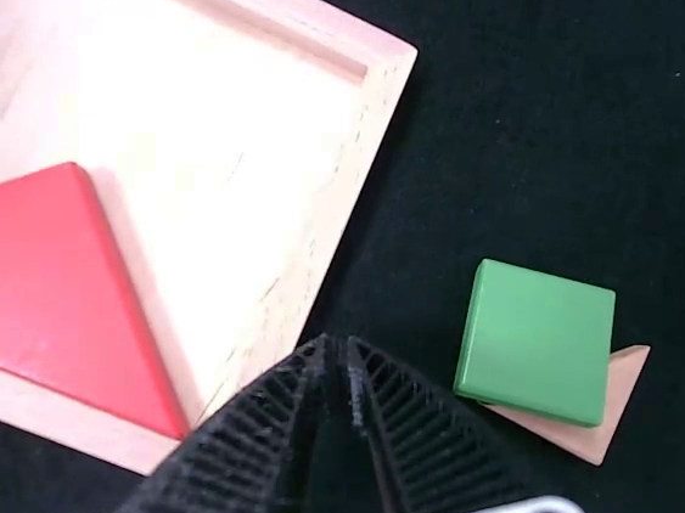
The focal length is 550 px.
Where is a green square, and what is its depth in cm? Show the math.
Position in the image: (538, 340)
Endpoints: (465, 325), (608, 360)
Apparent size = √((608 − 465)² + (360 − 325)²) = 147 px
Physical size ≈ 3.6 cm
Distance = focal length × physical size ÷ apparent size = 550 × 3.6 ÷ 147 = 13.5 cm
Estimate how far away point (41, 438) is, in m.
0.128
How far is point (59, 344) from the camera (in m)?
0.127
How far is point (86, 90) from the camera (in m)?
0.134
